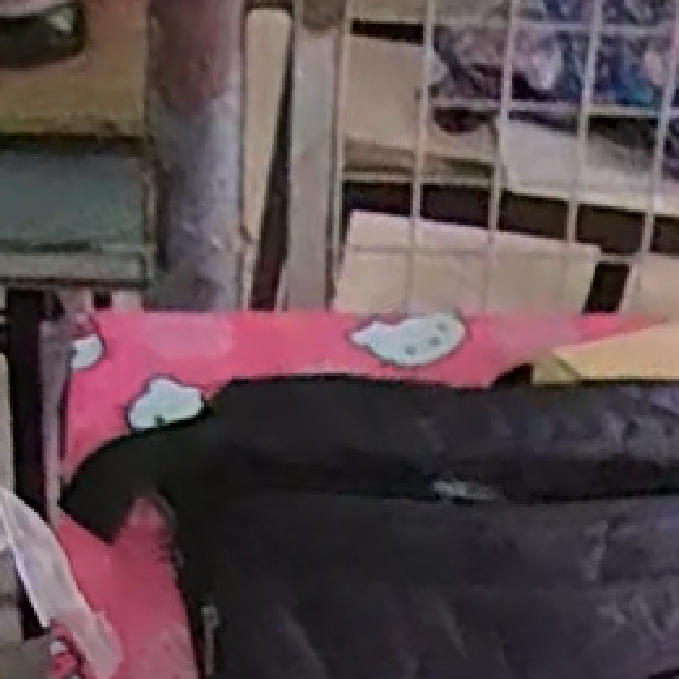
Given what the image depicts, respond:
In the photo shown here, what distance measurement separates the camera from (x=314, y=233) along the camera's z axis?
1.095 m

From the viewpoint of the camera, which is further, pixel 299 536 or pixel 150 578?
pixel 150 578

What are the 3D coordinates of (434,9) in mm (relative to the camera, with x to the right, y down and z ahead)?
(67, -229, 1106)

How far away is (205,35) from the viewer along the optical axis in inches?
40.00

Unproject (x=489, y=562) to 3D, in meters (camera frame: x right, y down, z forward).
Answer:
(0.061, 0.091, 0.629)

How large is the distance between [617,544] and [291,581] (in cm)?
13.5

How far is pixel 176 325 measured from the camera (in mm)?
1023

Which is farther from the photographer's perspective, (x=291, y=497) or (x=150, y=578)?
(x=150, y=578)

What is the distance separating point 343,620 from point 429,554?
0.044 metres

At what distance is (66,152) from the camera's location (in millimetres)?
1490

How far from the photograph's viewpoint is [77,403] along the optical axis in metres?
1.051

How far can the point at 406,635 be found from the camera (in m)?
0.632

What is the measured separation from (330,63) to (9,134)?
20.66 inches

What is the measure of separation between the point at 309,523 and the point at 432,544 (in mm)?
51

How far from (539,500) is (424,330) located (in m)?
0.407

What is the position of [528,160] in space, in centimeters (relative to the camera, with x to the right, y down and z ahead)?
(13.4, -12.6, 110.9)

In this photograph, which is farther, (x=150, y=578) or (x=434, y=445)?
(x=150, y=578)

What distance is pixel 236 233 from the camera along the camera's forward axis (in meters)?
1.069

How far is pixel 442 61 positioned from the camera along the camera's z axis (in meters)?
1.240

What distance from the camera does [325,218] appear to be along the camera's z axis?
109.5cm

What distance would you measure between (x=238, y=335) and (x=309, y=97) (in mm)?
176
